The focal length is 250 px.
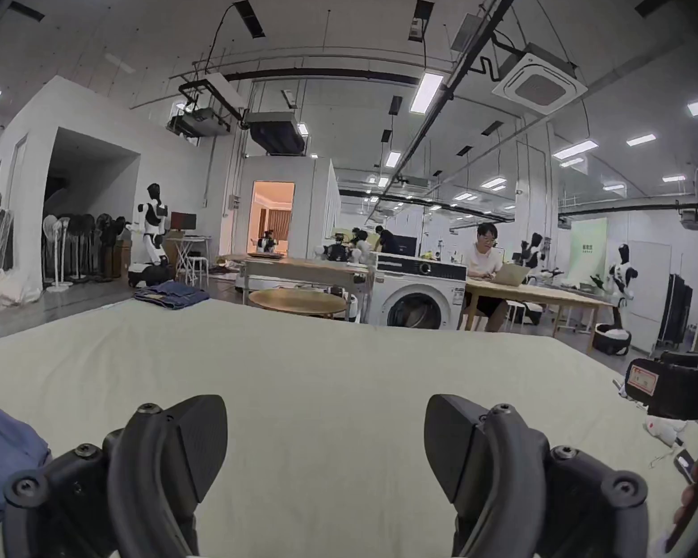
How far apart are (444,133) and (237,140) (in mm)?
6681

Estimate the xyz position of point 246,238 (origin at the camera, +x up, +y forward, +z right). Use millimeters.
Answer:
(1073, 6204, -2641)

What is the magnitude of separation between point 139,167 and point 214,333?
4911 millimetres

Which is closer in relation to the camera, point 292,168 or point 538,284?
point 538,284

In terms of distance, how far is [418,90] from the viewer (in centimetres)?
316.9

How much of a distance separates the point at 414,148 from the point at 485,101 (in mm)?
2482

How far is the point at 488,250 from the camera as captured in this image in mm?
2155

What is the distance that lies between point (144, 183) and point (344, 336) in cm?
510.4

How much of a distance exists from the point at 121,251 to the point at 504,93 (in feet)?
21.421

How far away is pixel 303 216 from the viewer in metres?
6.265

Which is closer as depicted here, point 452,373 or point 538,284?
point 452,373

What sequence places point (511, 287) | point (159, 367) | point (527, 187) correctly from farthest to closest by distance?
point (527, 187)
point (511, 287)
point (159, 367)

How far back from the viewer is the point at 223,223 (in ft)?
18.190

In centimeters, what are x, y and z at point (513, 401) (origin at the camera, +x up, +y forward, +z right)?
(-28.7, 48.7, 40.0)

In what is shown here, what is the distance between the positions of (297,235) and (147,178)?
3.800 metres

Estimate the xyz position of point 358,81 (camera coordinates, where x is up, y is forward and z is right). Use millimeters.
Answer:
(5083, 5318, 383)

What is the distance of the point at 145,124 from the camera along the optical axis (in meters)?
3.160

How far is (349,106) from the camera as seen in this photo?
6598 mm

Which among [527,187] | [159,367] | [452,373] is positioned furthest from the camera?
[527,187]

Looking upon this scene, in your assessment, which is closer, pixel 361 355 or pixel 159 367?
pixel 159 367

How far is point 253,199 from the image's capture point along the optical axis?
6.092 m

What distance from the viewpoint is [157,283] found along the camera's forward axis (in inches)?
112.34

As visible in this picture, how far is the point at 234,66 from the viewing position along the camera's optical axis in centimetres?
388.3
